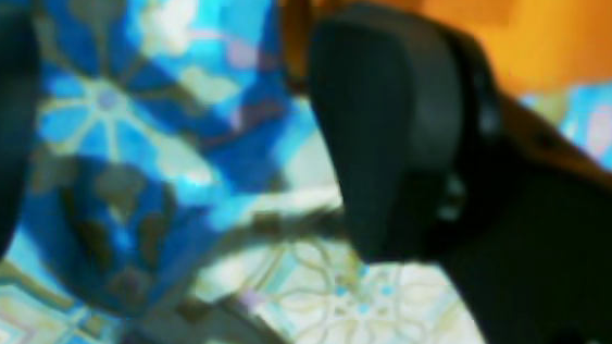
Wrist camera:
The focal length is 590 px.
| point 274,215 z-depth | 6.3 inches |
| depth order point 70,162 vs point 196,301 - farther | point 196,301 |
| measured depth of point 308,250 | 6.5 inches |
